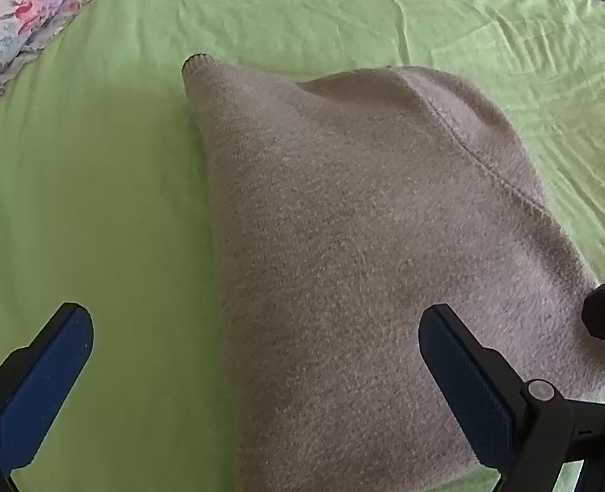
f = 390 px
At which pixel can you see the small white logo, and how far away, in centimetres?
I don't see the small white logo anywhere in the frame.
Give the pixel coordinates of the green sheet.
(59, 224)
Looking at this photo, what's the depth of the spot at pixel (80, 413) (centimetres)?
20cm from the camera.
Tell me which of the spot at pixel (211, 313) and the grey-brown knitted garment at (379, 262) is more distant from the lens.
The spot at pixel (211, 313) sits farther back.
